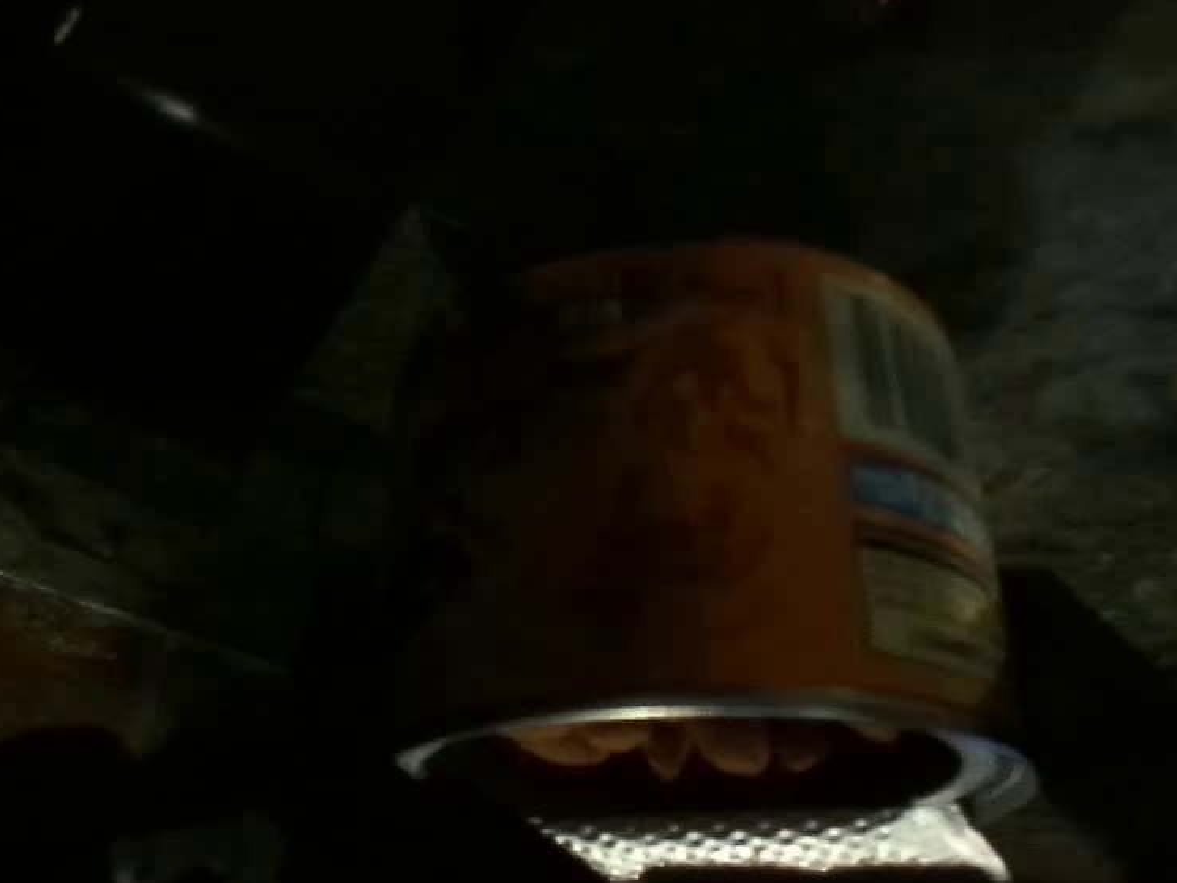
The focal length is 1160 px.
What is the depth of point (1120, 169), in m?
0.176
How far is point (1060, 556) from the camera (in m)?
0.254
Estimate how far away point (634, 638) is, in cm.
11.8
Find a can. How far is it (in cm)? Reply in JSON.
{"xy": [694, 477], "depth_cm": 12.4}
